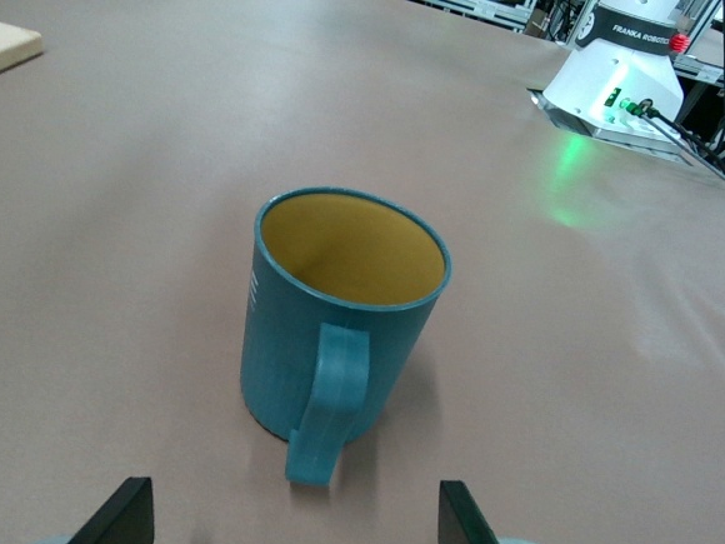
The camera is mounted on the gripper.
Is the cup at [338, 333] positioned less than 2.3 centimeters from the arm's fingertips? Answer yes or no.

no

